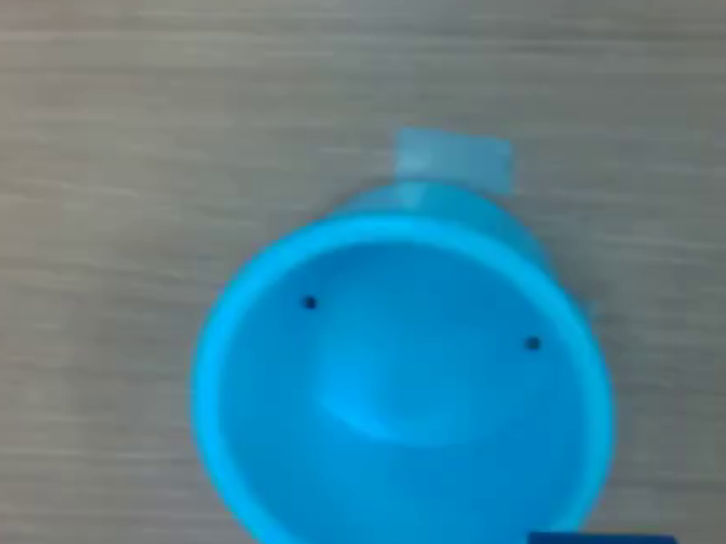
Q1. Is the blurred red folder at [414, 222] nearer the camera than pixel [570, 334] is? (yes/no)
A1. I can't spot any blurred red folder.

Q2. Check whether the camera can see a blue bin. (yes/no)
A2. yes

